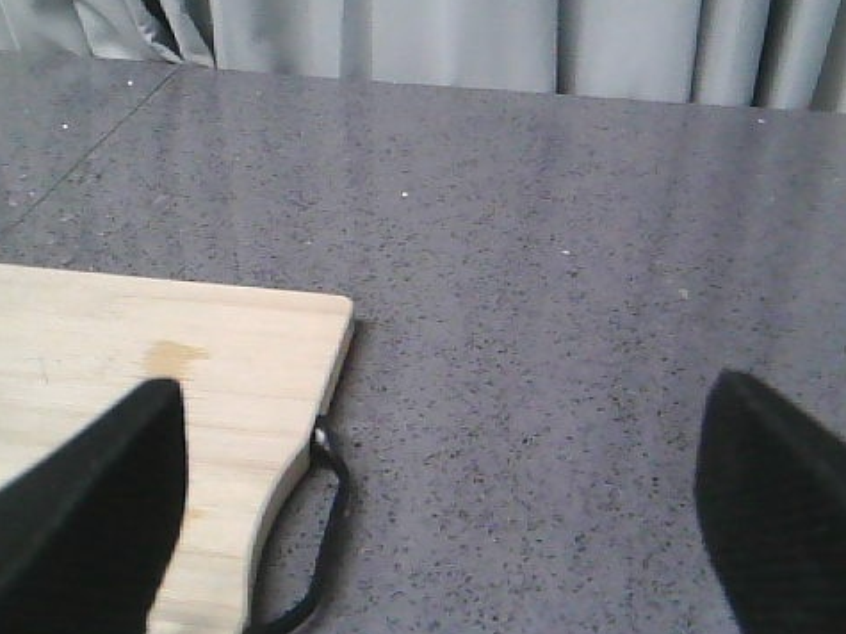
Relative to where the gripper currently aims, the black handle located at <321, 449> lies 54 millimetres left and 154 millimetres down.
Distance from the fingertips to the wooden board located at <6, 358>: 342 millimetres.
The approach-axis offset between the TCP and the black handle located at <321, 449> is 205 millimetres.
